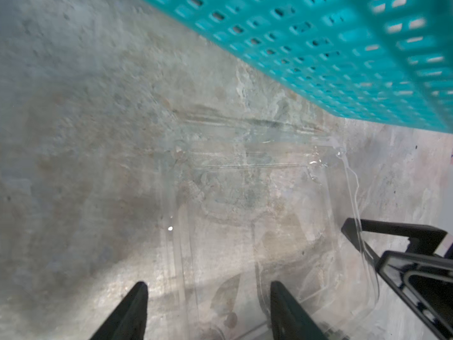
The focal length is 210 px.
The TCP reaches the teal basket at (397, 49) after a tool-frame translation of 3 inches right, 4 inches up and 1 inch forward.
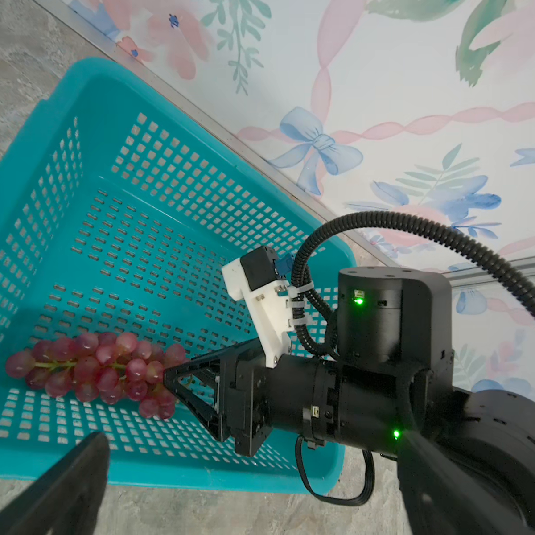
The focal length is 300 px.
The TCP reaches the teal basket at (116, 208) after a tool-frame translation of 6 inches left, 0 inches up and 10 inches forward.
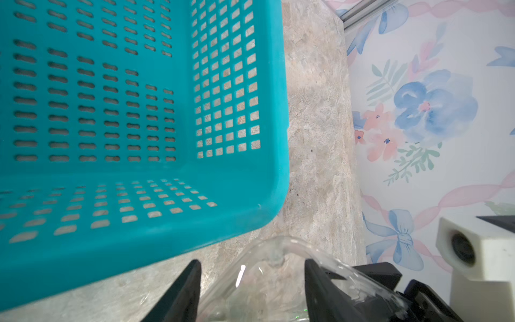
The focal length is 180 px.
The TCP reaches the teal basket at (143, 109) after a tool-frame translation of 4 inches left, 2 inches up and 4 inches forward.
